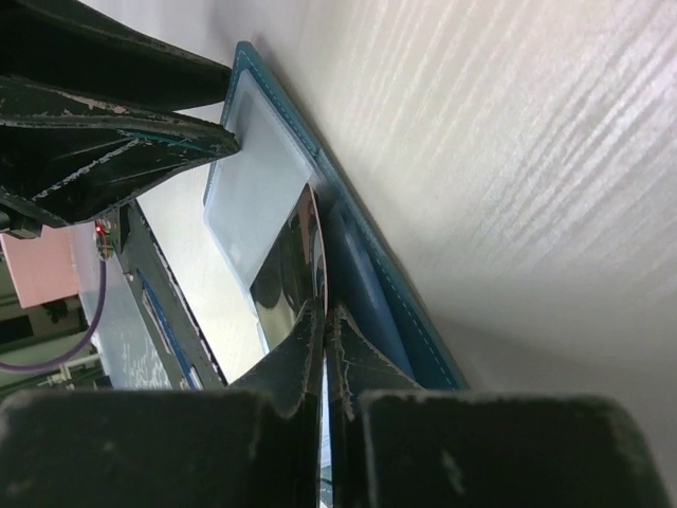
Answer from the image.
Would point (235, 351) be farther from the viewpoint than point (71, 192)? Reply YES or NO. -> YES.
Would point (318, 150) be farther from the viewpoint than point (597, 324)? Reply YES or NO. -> YES.
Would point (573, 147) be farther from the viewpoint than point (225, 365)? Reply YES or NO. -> NO.
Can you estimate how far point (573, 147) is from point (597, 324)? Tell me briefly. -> I get 36 millimetres.
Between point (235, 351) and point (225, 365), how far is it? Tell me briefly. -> roughly 24 millimetres
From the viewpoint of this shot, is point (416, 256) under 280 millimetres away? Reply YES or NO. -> YES.
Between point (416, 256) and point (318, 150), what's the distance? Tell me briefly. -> Roughly 49 millimetres in a straight line.
